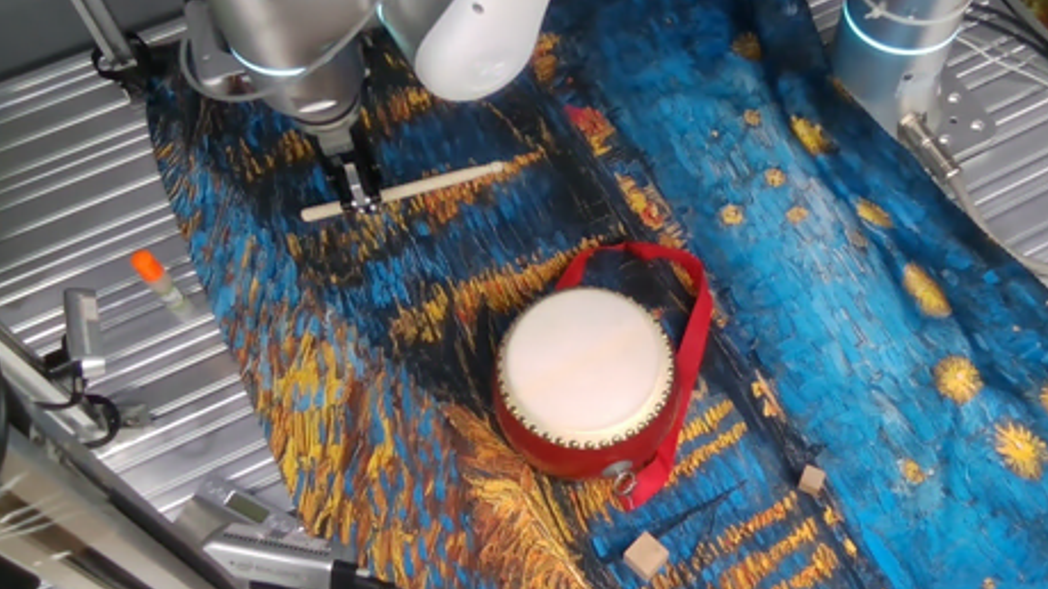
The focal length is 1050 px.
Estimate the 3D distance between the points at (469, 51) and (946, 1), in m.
0.50
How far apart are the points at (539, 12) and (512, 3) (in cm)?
3.3
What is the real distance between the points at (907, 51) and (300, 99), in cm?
60.0
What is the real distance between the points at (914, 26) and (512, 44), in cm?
45.9
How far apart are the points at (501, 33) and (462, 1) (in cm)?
3.8
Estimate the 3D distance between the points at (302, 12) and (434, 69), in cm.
11.5
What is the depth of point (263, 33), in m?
0.80
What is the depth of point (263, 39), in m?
0.81
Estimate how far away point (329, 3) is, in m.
0.80
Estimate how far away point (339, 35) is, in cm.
85.7
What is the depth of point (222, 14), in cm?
79.4
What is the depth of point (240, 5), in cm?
77.3
